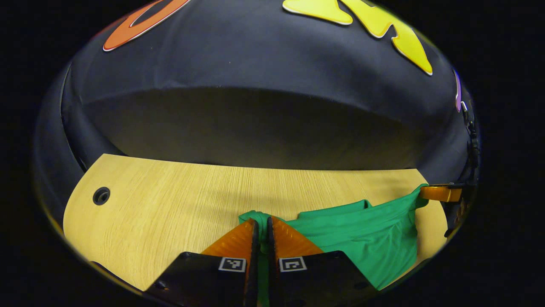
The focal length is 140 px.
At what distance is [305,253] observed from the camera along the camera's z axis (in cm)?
6.2

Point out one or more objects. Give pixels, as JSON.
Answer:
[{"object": "green shirt", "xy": [366, 238]}, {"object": "wooden desk", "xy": [170, 200]}]
